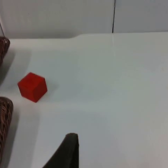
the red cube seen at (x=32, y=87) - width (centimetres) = 7
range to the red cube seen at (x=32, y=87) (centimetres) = 53
